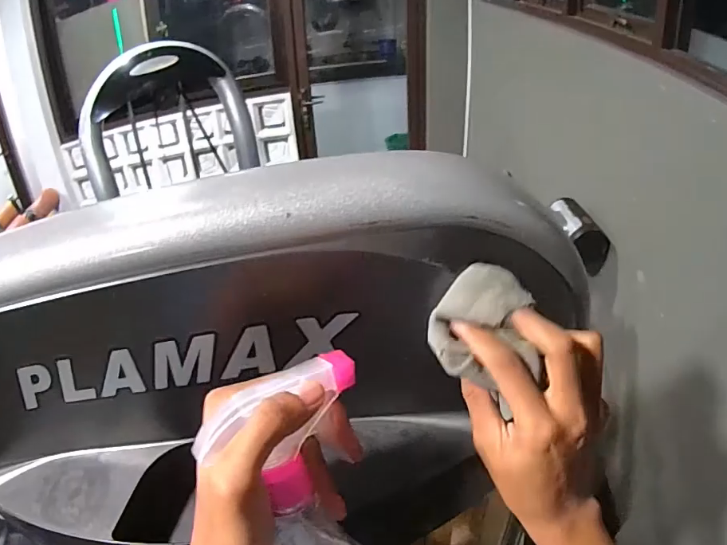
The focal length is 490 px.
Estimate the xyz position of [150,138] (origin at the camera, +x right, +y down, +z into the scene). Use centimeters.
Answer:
(-123.4, -78.6, 255.3)

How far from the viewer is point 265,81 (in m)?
3.06

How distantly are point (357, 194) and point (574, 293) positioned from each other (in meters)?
0.17

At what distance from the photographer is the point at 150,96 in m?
1.56

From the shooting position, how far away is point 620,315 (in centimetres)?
102.8

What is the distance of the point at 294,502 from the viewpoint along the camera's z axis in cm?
22.8

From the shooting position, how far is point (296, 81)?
2394 millimetres

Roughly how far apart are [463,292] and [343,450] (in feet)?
0.35

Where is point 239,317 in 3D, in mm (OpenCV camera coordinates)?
(-78, 27, 300)

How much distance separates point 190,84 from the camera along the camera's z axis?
64.69 inches

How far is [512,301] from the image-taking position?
0.864 ft

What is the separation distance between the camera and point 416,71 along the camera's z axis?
2.34 meters

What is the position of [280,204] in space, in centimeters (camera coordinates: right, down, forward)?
(-4.7, -3.8, 26.9)

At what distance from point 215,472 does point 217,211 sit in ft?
0.47

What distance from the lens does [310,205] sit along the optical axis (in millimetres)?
269
